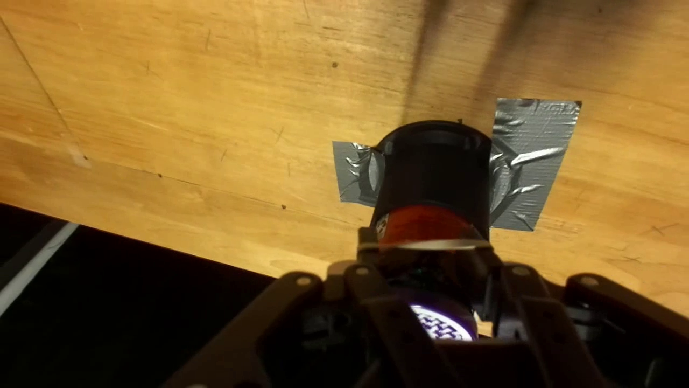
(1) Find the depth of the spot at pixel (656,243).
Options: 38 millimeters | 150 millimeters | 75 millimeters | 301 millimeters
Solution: 301 millimeters
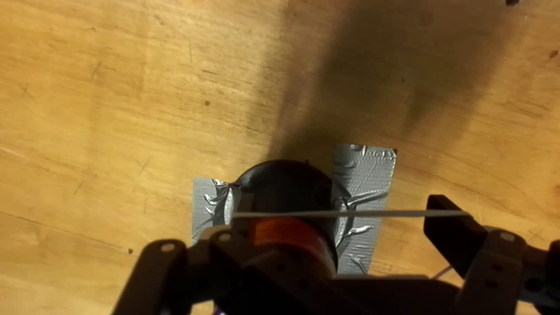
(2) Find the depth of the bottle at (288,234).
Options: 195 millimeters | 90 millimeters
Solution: 195 millimeters
